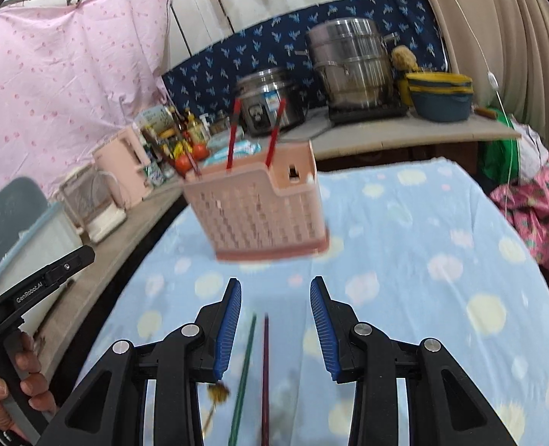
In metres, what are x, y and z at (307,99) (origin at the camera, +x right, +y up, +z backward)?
(0.164, 0.619, -1.069)

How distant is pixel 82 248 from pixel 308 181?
0.858 feet

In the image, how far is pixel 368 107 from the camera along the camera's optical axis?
68.0 cm

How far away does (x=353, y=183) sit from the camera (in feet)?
1.494

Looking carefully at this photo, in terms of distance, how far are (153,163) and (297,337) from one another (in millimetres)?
866

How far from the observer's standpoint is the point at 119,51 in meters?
0.727

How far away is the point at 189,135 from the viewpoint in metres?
1.045

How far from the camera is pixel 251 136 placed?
0.962 metres

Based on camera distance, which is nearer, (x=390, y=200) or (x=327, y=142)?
(x=390, y=200)

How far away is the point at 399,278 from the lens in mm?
249

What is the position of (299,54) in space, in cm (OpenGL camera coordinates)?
(11.6, 78.5, -89.7)

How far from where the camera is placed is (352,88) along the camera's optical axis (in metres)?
0.647

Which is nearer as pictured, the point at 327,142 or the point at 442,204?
the point at 442,204

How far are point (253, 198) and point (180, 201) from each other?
0.472m

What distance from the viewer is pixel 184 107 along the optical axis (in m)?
1.187

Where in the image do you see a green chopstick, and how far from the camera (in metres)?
(241, 386), 0.201 metres

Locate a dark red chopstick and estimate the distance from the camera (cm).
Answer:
[265,386], 19.6 cm

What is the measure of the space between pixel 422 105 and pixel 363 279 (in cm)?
63.7

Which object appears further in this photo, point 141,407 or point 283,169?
point 283,169
